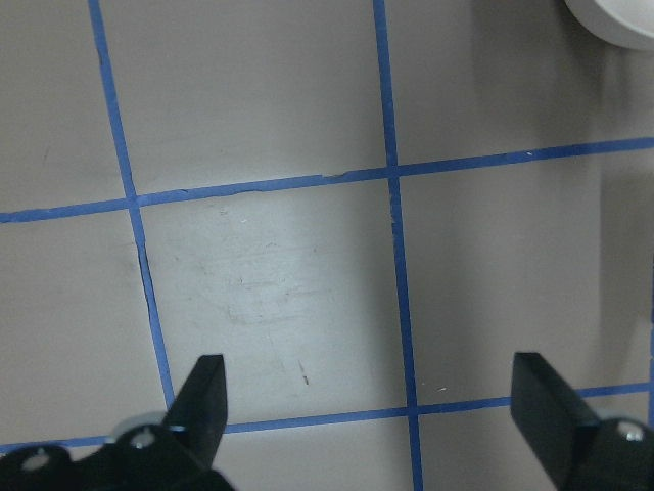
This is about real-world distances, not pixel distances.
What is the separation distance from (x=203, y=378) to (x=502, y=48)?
15.53 inches

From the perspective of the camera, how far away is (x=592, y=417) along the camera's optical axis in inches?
4.09

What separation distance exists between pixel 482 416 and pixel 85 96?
1.577 feet

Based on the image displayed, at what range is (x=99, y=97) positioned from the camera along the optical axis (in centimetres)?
41.9

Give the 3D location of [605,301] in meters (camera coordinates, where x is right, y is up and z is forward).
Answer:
(0.258, -0.055, 0.455)

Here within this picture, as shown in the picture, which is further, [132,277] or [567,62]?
[132,277]

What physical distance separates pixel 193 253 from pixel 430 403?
0.275 metres

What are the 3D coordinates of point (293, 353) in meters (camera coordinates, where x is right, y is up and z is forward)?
(-0.041, -0.107, 0.467)

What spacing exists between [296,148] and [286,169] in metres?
0.020

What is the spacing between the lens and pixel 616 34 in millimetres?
383

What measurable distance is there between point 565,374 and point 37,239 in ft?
1.717

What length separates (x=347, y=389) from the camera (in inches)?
18.70

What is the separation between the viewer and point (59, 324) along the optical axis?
1.516 ft

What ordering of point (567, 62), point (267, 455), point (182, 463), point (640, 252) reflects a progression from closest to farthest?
1. point (182, 463)
2. point (567, 62)
3. point (640, 252)
4. point (267, 455)

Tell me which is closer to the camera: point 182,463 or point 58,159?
point 182,463

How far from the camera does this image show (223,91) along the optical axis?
0.418 meters

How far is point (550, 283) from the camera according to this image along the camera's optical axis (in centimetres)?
45.2

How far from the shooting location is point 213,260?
0.449m

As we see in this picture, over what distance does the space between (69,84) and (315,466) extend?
43.3cm

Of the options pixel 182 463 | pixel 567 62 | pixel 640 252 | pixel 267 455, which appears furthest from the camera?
pixel 267 455

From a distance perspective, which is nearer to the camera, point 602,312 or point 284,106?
point 284,106

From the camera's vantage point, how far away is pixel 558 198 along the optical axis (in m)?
0.436

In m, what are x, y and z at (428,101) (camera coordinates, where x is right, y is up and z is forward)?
(0.082, 0.125, 0.419)
